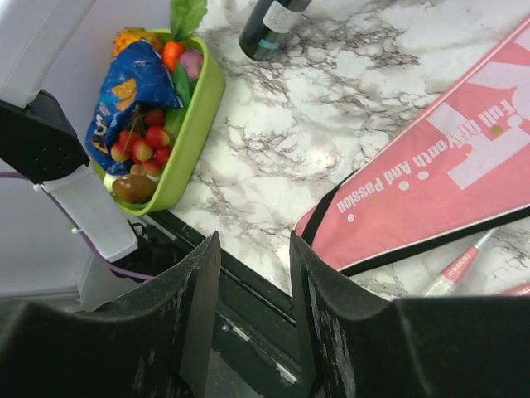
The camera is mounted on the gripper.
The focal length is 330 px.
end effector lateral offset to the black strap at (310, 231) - 6.8 cm right
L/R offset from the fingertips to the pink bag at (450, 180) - 21.4 cm right
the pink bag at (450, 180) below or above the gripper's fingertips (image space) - above
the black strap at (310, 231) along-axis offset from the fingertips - 18.1 cm
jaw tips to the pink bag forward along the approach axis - 17.0 cm
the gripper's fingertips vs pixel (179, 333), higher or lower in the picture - higher
